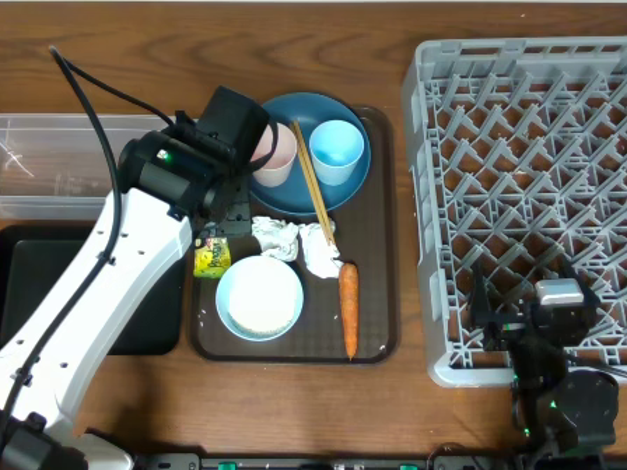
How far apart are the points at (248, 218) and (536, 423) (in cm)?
36.7
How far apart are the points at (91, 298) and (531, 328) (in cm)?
48.1
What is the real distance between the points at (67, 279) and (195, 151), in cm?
13.8
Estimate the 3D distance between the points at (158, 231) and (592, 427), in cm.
43.1
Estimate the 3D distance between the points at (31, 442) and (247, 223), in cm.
33.5
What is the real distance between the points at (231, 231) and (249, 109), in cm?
15.5
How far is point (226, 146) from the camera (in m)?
0.550
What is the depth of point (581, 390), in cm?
59.6
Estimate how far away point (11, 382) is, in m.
0.408
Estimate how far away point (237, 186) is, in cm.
67.4
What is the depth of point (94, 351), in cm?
44.0
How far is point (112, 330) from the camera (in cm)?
45.5
